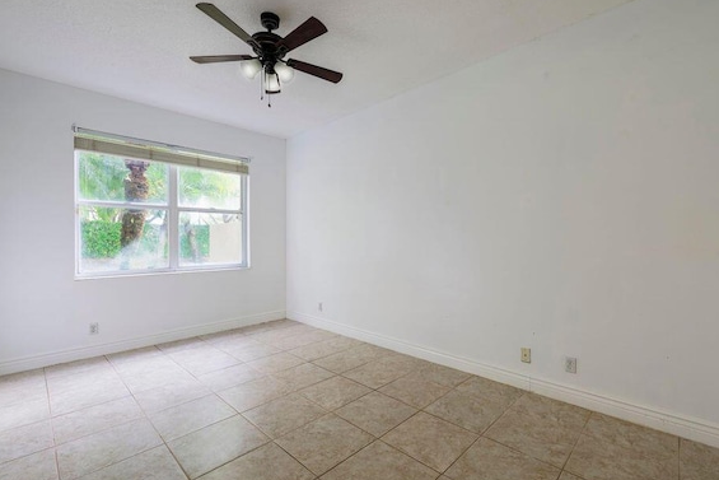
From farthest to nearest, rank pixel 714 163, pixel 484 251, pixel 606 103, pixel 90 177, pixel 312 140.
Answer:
pixel 312 140, pixel 90 177, pixel 484 251, pixel 606 103, pixel 714 163

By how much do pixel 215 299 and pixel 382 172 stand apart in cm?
272

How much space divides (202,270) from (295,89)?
8.29 ft

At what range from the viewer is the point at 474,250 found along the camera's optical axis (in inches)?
114

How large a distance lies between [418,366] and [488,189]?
1.76 m

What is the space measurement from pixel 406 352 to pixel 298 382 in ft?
3.83

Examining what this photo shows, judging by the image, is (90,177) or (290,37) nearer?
(290,37)

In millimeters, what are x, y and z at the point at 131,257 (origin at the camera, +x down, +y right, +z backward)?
(200, -2551, -3929)

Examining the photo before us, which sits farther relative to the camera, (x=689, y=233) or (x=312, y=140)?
(x=312, y=140)

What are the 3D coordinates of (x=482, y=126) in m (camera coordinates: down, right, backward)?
(-0.98, 1.07, -2.83)

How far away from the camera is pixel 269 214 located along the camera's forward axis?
4960 mm

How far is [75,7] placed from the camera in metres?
2.28

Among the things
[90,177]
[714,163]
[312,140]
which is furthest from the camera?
[312,140]

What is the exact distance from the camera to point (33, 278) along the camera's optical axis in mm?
3324

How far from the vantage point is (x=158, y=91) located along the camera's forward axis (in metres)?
3.52

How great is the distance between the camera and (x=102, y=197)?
3.72 m

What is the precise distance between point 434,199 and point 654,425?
227 centimetres

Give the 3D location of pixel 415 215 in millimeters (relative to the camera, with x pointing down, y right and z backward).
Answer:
(-247, 581, -3382)

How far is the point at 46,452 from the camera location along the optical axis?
2057mm

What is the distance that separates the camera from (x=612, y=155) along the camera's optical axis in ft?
7.07

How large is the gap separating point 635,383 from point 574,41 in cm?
239

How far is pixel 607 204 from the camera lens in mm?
2184

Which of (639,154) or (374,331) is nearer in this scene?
(639,154)
